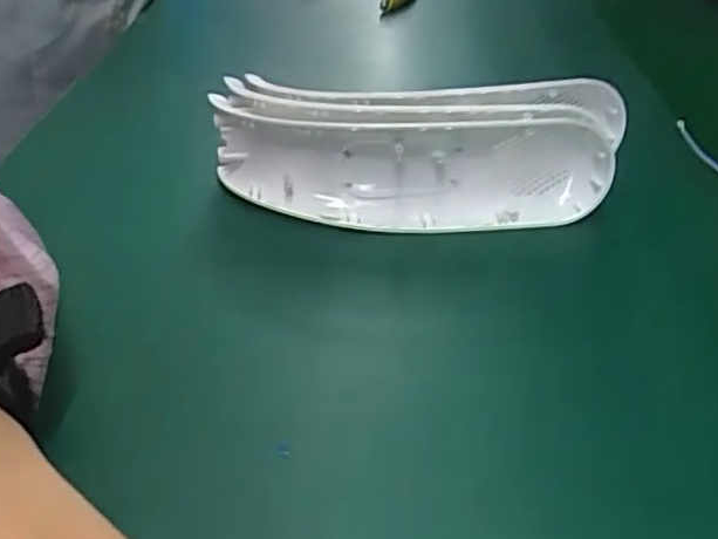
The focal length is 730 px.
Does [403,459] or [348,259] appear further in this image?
[403,459]

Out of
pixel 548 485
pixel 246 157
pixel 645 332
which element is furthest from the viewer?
pixel 548 485

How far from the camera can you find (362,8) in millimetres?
699

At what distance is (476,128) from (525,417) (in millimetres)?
206

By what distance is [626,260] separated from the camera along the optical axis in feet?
1.27

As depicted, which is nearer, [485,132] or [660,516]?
[485,132]

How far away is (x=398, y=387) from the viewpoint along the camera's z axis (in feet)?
1.40

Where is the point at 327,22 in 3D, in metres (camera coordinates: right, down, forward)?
(-0.032, -0.248, 0.735)

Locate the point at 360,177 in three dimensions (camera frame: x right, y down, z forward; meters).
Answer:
(0.001, -0.044, 0.349)

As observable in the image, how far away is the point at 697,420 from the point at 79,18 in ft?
1.72

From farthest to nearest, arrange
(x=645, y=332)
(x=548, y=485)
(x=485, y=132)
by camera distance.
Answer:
(x=548, y=485), (x=645, y=332), (x=485, y=132)

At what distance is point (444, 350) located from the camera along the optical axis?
412mm

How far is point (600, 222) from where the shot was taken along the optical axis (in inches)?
14.03

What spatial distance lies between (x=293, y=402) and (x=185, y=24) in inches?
23.50

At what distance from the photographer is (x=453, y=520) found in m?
0.48

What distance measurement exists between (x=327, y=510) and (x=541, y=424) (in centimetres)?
14.8

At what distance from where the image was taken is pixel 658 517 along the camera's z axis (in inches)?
19.12

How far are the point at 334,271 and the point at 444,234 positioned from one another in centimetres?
5.6

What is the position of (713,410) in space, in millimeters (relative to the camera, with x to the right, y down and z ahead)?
(235, 94, 468)

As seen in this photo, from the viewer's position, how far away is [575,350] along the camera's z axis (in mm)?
427

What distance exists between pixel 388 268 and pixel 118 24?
15.08 inches

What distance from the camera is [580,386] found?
0.45 meters
